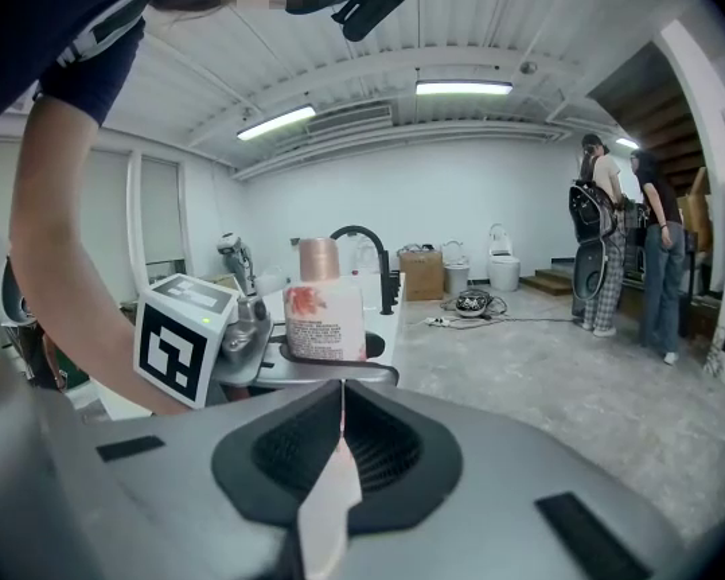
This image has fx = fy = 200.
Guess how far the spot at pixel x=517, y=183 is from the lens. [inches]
~115.3 in

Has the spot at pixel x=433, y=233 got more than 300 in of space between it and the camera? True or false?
false

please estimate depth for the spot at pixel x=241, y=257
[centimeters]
~330.2 cm

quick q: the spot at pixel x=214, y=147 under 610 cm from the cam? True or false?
true

